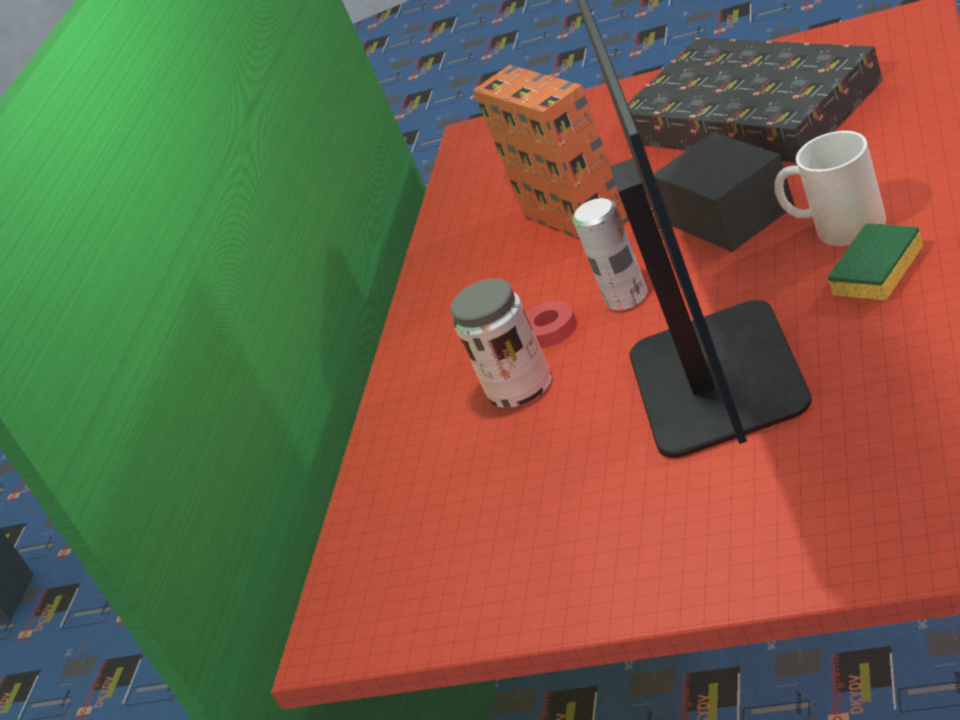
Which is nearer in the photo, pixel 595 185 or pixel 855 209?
pixel 855 209

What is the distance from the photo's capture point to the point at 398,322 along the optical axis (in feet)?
6.821

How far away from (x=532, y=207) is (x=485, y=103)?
162mm

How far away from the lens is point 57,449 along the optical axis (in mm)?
1480

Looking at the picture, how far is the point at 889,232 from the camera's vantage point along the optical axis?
5.890 feet

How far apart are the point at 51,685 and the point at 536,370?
141.5 cm

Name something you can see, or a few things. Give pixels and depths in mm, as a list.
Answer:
- box (754, 93): 2103 mm
- jar (500, 343): 1779 mm

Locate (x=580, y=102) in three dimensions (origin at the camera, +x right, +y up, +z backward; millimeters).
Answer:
(124, 319, -1966)

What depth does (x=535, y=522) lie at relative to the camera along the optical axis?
1.667 meters

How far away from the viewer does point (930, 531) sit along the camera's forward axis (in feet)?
4.782

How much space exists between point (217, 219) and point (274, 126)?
248 mm

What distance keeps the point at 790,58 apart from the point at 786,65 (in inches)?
0.70

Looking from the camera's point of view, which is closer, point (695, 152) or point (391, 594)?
point (391, 594)

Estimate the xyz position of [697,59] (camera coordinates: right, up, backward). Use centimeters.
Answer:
(30.6, 42.3, -223.8)

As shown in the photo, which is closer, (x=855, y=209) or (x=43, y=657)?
(x=855, y=209)

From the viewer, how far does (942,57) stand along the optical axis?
2107 millimetres

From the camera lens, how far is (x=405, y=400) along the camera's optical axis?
1.932 m

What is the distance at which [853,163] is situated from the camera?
5.883 feet
